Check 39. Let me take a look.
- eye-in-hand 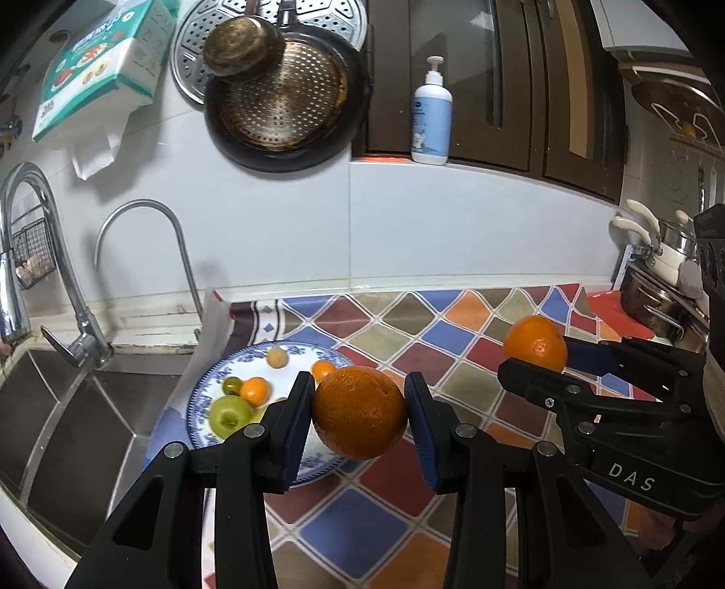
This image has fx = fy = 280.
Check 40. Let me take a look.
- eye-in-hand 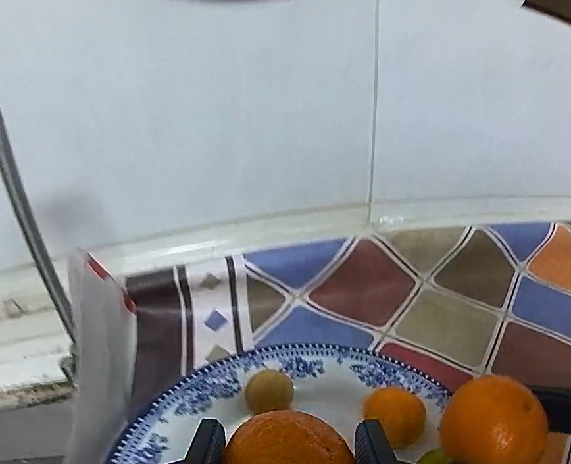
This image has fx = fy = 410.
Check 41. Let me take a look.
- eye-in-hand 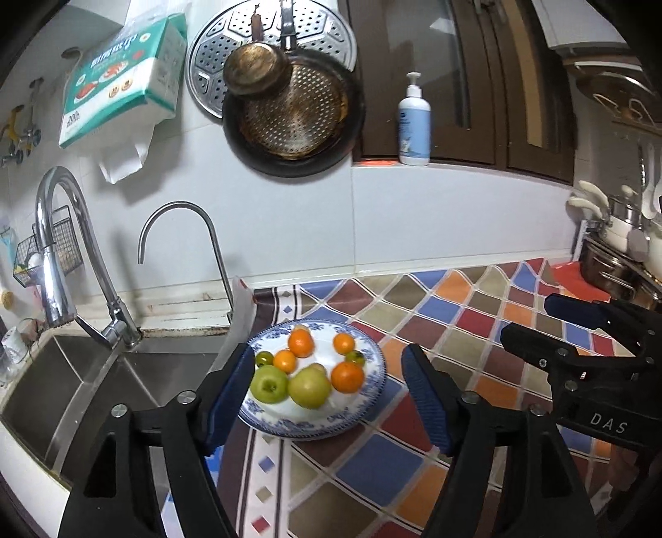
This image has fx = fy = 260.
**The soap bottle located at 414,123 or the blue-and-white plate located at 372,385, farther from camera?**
soap bottle

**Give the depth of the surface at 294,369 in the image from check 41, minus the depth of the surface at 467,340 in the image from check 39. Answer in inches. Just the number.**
-3.4

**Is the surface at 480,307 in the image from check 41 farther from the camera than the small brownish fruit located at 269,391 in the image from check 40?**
Yes

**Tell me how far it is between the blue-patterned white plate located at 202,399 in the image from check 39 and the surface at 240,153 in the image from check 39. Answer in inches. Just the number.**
12.7

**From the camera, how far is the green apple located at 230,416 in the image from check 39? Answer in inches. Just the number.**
9.5

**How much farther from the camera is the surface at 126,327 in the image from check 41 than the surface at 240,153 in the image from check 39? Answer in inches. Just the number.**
3.5

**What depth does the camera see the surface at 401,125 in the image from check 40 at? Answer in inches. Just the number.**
12.0

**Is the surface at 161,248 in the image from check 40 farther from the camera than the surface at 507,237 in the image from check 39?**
No

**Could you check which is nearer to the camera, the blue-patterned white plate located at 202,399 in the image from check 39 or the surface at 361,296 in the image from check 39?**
blue-patterned white plate located at 202,399 in the image from check 39

